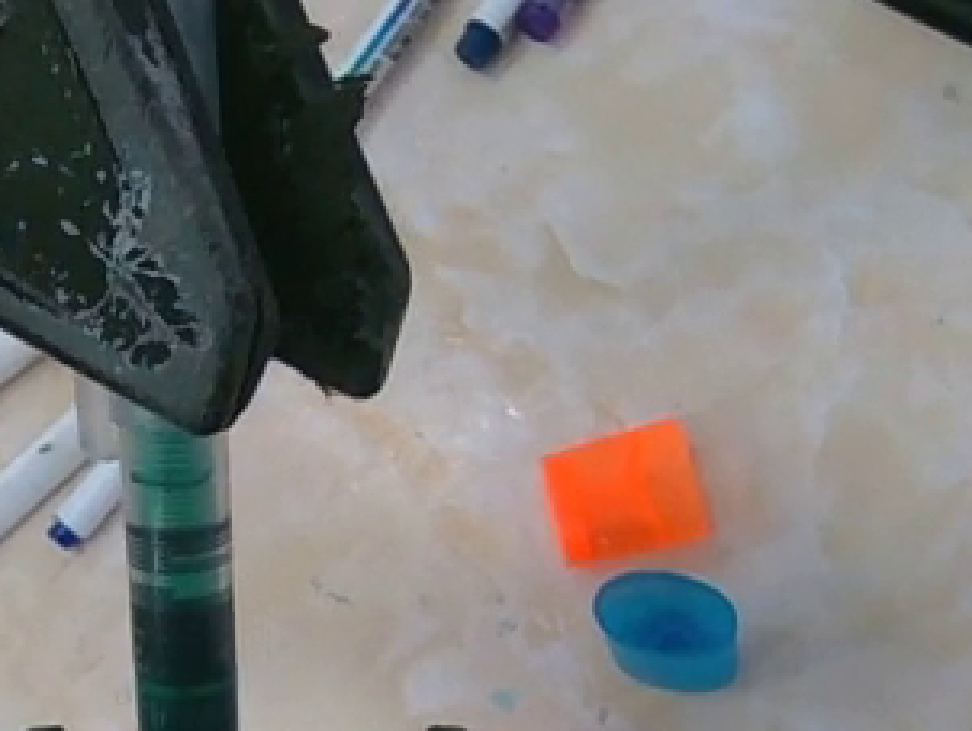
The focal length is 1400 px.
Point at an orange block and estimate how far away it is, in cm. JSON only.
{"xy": [622, 481], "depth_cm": 29.1}
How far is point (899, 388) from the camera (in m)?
0.292
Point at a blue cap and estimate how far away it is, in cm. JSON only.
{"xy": [671, 623], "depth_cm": 26.3}
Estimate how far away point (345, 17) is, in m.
0.371
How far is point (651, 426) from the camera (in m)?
0.295
